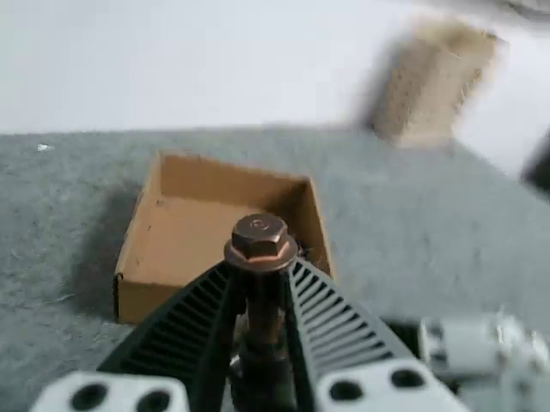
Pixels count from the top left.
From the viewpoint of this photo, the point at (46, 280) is twenty-nine centimetres away.
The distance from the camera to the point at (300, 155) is fifty-four centimetres.
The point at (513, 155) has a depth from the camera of ninety-six centimetres.
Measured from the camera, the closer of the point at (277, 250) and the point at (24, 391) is the point at (277, 250).
